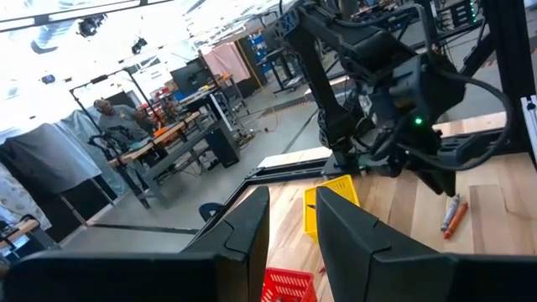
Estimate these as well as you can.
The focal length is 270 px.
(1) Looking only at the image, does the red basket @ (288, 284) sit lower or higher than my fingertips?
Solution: lower
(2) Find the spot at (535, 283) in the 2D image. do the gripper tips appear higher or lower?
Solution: higher
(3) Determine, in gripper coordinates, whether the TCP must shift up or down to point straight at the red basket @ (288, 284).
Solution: down
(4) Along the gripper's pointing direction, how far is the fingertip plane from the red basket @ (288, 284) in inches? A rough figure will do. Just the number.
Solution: 10
